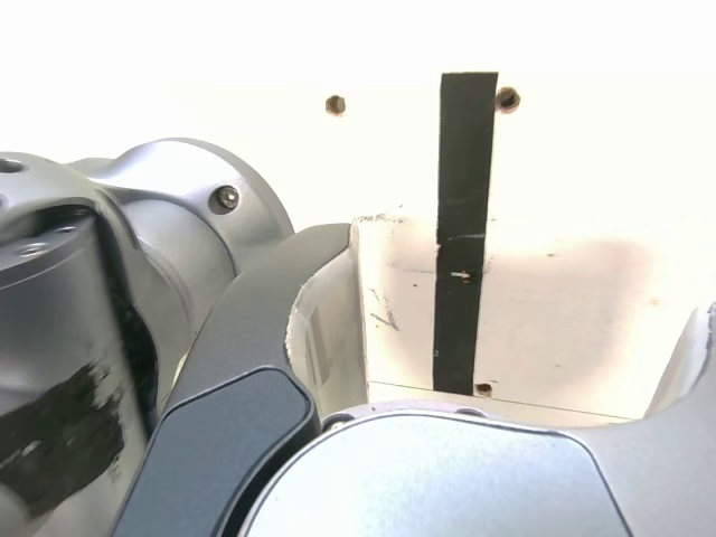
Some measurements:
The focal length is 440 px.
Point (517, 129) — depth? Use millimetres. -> 158
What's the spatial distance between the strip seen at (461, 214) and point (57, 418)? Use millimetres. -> 151
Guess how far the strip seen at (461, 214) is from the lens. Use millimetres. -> 178
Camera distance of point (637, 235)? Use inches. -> 6.5
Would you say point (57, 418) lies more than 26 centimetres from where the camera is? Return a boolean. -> false
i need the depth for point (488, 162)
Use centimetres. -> 16.6
